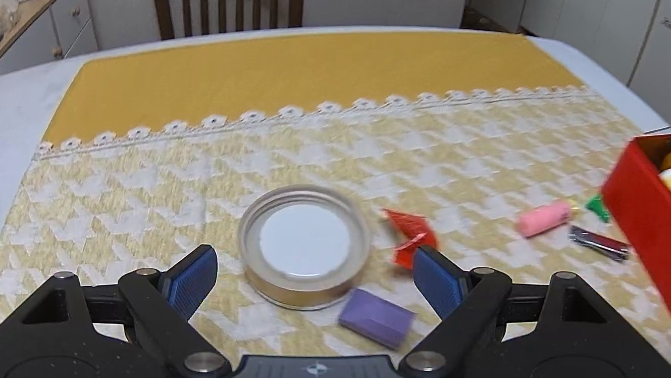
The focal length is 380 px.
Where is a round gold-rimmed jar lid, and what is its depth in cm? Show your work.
Location: (303, 251)
Edge pixels: (239, 250), (370, 245)
Span in pixels = sqrt((370 - 239)^2 + (250 - 245)^2) = 131 px
True span ≈ 7.3 cm
Depth = focal length * true span / span in pixels = 380 * 7.3 / 131 = 21.2 cm
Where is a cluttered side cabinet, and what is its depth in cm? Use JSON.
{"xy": [32, 10], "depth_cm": 57.1}
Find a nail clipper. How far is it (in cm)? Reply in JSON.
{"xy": [598, 241], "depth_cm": 22.9}
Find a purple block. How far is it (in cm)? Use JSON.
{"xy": [376, 317], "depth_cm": 18.4}
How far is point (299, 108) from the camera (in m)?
0.348
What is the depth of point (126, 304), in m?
0.082
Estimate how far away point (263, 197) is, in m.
0.230
